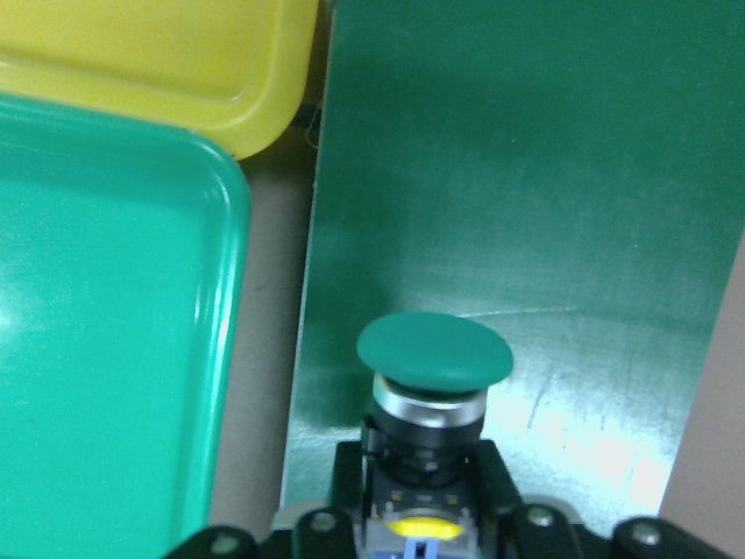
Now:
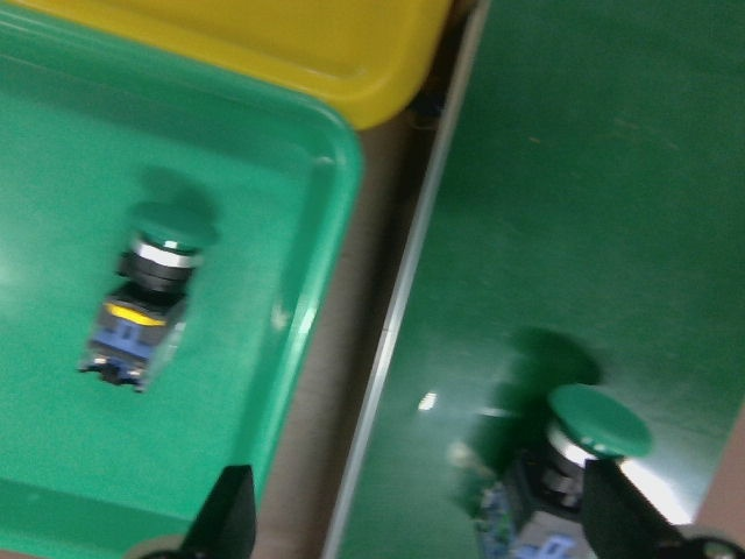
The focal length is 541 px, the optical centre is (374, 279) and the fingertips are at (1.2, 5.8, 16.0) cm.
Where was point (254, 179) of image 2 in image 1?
[150, 220]
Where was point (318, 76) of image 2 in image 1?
[200, 105]
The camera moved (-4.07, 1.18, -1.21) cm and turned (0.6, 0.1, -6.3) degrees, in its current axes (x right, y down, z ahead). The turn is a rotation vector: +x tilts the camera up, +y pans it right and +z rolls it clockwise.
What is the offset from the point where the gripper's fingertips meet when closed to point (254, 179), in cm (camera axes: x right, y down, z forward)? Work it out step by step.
Same point in image 1: (150, 220)
Lens distortion: small
Corrected for the turn = (150, 220) rotated by (-0.6, -0.1, 6.3) degrees = (157, 201)
Shift in x = 157 − 254 = -97 px
Pixels from centre = 157 − 374 = -217 px
Depth = (focal length × move right − pixels from centre × move ahead) ÷ shift = (541 × (-4.07) − (-217) × (-1.21)) ÷ (-97) = (-2201.87 − 262.57) ÷ (-97) = -2464.44 ÷ (-97) = 25.4 cm
Right of the camera = (x − centre x) × depth ÷ focal length = (254 − 374) × 25.4 ÷ 541 = -5.6 cm
Down from the camera = (y − centre y) × depth ÷ focal length = (179 − 279) × 25.4 ÷ 541 = -4.7 cm
From the fingertips = (right, down, depth) − fingertips = (-5.6, -4.7, 25.4) − (1.2, 5.8, 16.0) = (-6.8, -10.5, 9.4) cm
Between the fingers? no
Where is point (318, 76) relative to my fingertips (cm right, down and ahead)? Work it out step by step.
Same point in image 1: (200, 105)
Lens distortion: small
Corrected for the turn = (200, 105) rotated by (-0.6, -0.1, 6.3) degrees = (219, 93)
Shift in x = 219 − 318 = -99 px
Pixels from centre = 219 − 374 = -155 px
Depth = (focal length × move right − pixels from centre × move ahead) ÷ shift = (541 × (-4.07) − (-155) × (-1.21)) ÷ (-99) = (-2201.87 − 187.55) ÷ (-99) = -2389.42 ÷ (-99) = 24.1 cm
Right of the camera = (x − centre x) × depth ÷ focal length = (318 − 374) × 24.1 ÷ 541 = -2.5 cm
Down from the camera = (y − centre y) × depth ÷ focal length = (76 − 279) × 24.1 ÷ 541 = -9.0 cm
From the fingertips = (right, down, depth) − fingertips = (-2.5, -9.0, 24.1) − (1.2, 5.8, 16.0) = (-3.7, -14.8, 8.1) cm
Between the fingers? no
